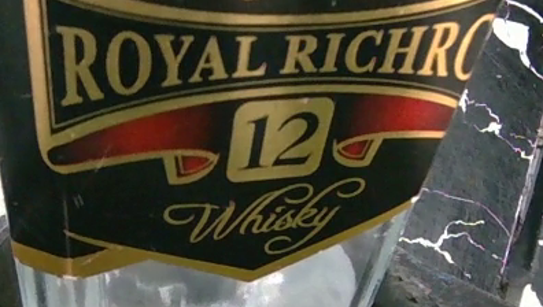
Q: Which is farther from the spot the photo was taken from, the point at (523, 37) or the point at (450, 95)?
A: The point at (523, 37)
Q: Which of these is closer to the viewer: the point at (255, 178) or the point at (424, 241)?
A: The point at (255, 178)
Q: Quick check: how far is the point at (284, 158) from the point at (523, 37)? (in centimeters)
A: ~23.5 centimetres
Q: Tell me the distance from the viewpoint to the point at (284, 158). (in centimeters)
A: ~6.8 centimetres
